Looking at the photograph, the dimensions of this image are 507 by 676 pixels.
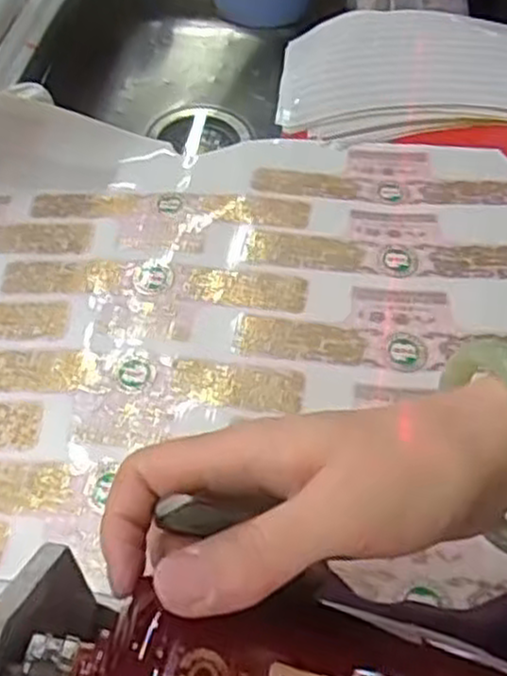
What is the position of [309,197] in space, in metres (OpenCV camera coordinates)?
(0.039, -0.097, 0.514)

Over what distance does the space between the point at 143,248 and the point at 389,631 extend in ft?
0.93

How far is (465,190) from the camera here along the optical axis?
0.52m

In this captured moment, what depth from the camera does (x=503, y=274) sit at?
474mm

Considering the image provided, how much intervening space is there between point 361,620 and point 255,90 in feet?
1.90

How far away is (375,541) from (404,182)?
34.1 centimetres

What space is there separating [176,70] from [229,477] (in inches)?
23.37

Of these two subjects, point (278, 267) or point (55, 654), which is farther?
point (278, 267)

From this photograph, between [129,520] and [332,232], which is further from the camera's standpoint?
[332,232]

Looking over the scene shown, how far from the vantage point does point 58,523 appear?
15.40 inches

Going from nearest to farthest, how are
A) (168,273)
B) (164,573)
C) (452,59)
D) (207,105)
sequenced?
1. (164,573)
2. (168,273)
3. (452,59)
4. (207,105)

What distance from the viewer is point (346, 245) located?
1.588 feet

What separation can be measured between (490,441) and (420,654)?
7.7cm

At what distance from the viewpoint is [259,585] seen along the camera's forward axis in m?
0.23

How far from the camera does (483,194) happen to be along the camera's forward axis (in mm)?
521

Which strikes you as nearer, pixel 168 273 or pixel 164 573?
pixel 164 573

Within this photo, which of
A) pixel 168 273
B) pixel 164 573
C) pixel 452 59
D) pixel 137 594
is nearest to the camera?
pixel 164 573

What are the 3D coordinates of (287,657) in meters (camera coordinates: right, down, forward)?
(0.010, 0.092, 0.239)

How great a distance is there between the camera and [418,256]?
480mm

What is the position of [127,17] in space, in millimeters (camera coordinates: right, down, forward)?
(-149, -380, 844)

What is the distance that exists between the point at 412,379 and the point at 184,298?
142 mm

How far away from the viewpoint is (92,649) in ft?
0.85

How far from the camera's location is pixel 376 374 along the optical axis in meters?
0.43
